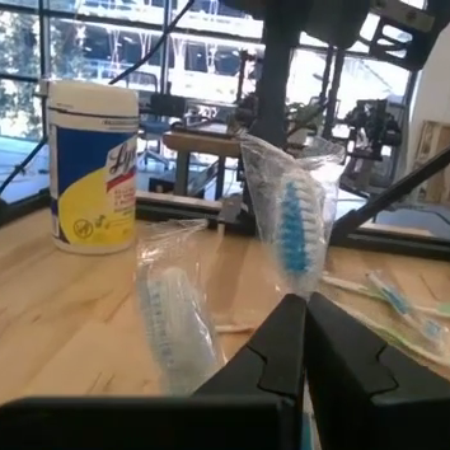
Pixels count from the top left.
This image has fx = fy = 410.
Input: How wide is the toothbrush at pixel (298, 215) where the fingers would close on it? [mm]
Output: 13
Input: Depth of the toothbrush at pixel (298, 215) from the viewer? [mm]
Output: 108
